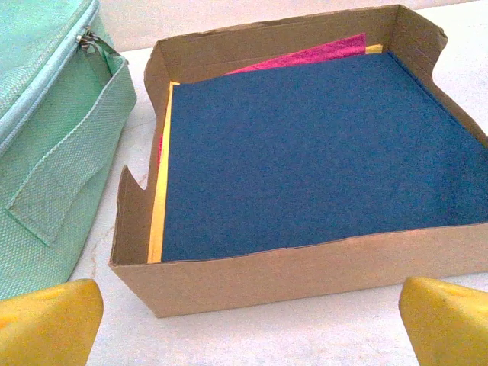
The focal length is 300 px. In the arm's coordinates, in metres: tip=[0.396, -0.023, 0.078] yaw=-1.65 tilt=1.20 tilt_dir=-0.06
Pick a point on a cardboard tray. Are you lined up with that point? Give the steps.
Cardboard tray: at (377, 259)
Where the gripper would land if lowered vertically: (260, 350)
Gap right in the image ≈ 0.051 m
Gap up in the image ≈ 0.022 m
Image right, in the arm's axes = (cos(yaw), sin(yaw)) = (cos(-1.65), sin(-1.65)) = (-0.079, -0.997)
Image up, in the arm's axes = (-sin(yaw), cos(yaw)) = (0.997, -0.079)
Move = gap right × image right + gap up × image up = 0.051 × (-0.079, -0.997) + 0.022 × (0.997, -0.079) = (0.018, -0.053) m
New position = tip + move = (0.396, -0.023) + (0.018, -0.053) = (0.414, -0.076) m
Length of the move = √(0.018² + (-0.053)²) = 0.056 m
Lined up (within 0.02 m)? 0.056 ≥ 0.02, so no
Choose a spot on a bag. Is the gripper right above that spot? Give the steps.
Bag: at (69, 94)
Where the gripper would land if lowered vertically: (260, 350)
Gap right in the image ≈ -0.107 m
Gap up in the image ≈ 0.123 m
Image right, in the arm's axes = (cos(yaw), sin(yaw)) = (cos(-1.65), sin(-1.65)) = (-0.079, -0.997)
Image up, in the arm's axes = (-sin(yaw), cos(yaw)) = (0.997, -0.079)
Move = gap right × image right + gap up × image up = -0.107 × (-0.079, -0.997) + 0.123 × (0.997, -0.079) = (0.131, 0.097) m
New position = tip + move = (0.396, -0.023) + (0.131, 0.097) = (0.527, 0.074) m
Length of the move = √(0.131² + 0.097²) = 0.163 m
Lined up (within 0.02 m)? 0.163 ≥ 0.02, so no
